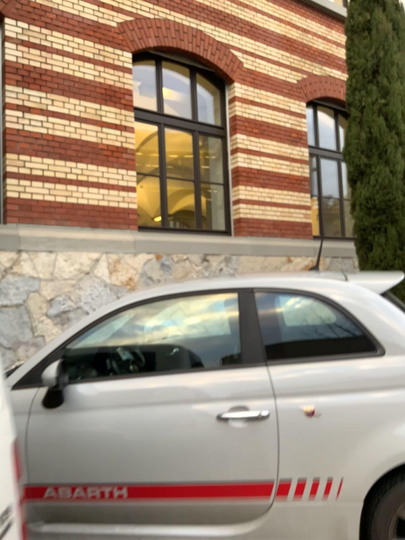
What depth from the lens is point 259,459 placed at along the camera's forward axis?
2018mm

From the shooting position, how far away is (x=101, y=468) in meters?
2.15

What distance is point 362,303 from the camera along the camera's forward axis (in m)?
2.19

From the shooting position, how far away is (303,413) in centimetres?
202

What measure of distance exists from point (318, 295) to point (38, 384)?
1.51m

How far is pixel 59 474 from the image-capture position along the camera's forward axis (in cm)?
219

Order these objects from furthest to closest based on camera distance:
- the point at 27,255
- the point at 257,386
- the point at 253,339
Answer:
the point at 27,255 > the point at 253,339 > the point at 257,386

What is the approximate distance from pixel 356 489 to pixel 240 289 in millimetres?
1024

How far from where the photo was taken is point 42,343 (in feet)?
16.0

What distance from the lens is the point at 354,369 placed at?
2059 mm

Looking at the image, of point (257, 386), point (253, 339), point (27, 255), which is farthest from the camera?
point (27, 255)

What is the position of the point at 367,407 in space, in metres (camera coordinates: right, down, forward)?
(0.72, 0.63, 1.99)

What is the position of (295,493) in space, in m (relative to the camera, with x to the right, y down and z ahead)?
(0.41, 1.01, 1.99)

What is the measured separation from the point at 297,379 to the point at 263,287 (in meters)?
0.48

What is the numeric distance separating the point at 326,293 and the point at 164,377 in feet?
2.94

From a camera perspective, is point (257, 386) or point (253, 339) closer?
point (257, 386)

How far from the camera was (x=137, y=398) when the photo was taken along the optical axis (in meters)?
2.17

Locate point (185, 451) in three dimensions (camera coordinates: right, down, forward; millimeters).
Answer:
(-73, 857, 2076)

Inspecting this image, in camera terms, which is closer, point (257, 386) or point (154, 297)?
point (257, 386)

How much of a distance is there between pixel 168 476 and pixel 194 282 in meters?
0.94

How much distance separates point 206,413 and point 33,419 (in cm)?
88

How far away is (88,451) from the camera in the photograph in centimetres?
217
